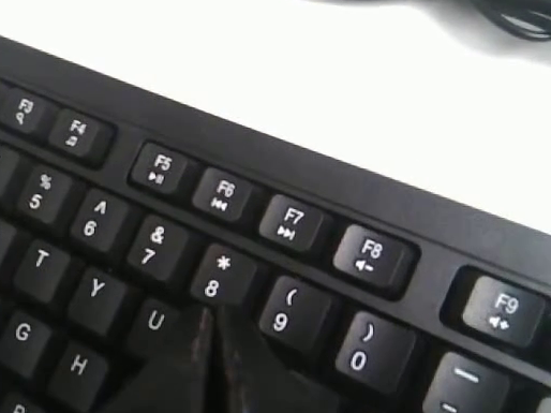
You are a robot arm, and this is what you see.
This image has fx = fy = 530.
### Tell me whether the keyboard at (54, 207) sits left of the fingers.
Yes.

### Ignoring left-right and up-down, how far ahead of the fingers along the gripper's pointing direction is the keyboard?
It's 0.040 meters.

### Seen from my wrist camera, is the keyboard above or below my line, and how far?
Go 0.026 meters up.

